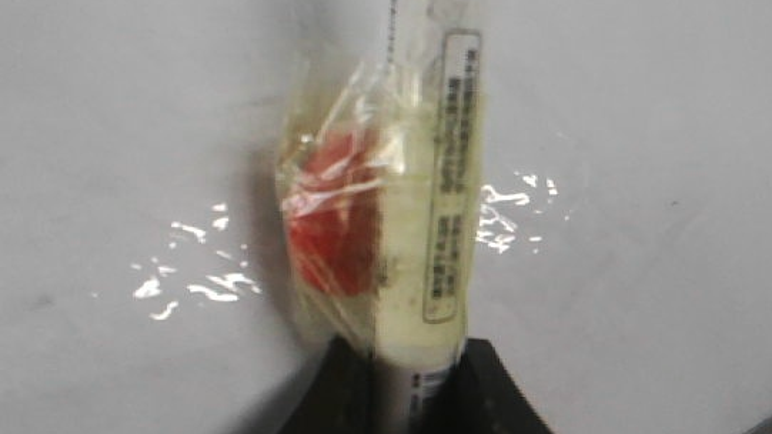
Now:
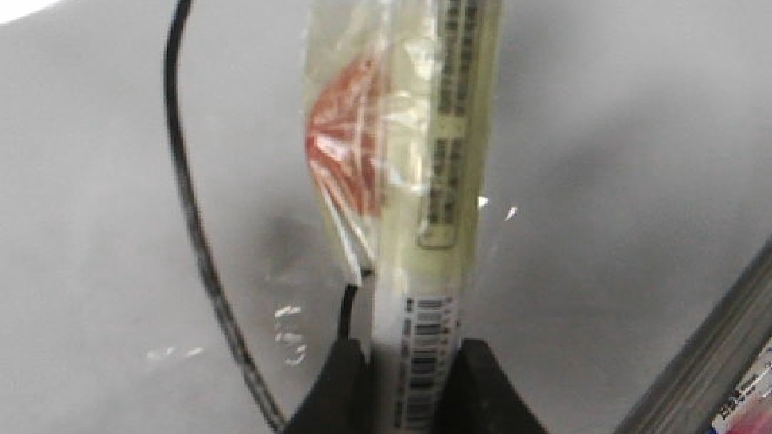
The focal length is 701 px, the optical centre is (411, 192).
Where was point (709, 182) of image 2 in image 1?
out of view
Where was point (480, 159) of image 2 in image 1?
moved
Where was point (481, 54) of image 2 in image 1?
moved
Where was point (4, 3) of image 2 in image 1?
out of view
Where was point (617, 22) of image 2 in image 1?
out of view
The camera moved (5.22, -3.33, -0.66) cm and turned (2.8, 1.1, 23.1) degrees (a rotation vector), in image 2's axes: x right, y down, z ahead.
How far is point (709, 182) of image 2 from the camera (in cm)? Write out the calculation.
Same point in image 1: out of view, so can't triangulate
Estimated depth ~ 23.5 cm
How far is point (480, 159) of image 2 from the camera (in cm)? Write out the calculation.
Same point in image 1: it moved, so can't triangulate
Estimated depth ~ 10.0 cm
